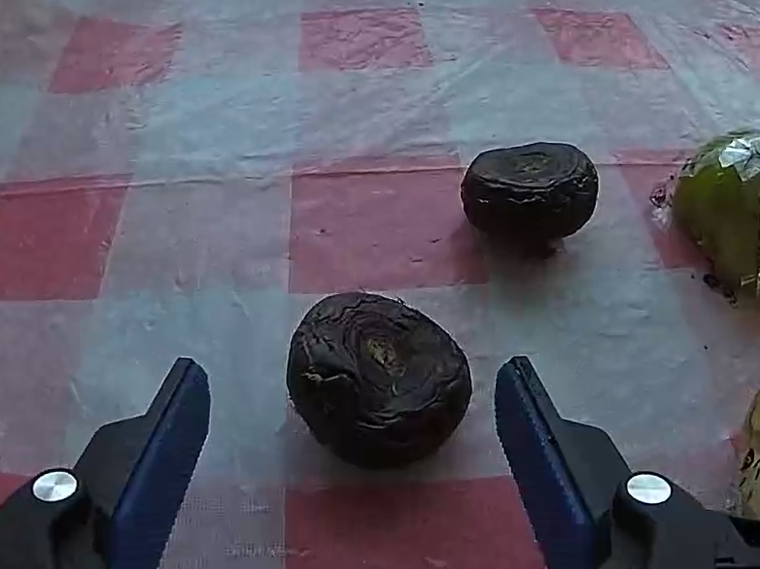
left or right: which way must the green fruit at (755, 203) shift to be centred horizontally in the frame?
Left
Using the dark fruit at (377, 378) as the anchor, say whether the green fruit at (755, 203) is right or left of it in the image.
Right
Down or up: in the picture, where is the green fruit at (755, 203) compared with the dark fruit at (377, 378)?
Up
Would you say the dark fruit at (377, 378) is narrower than 0.7 in?
No
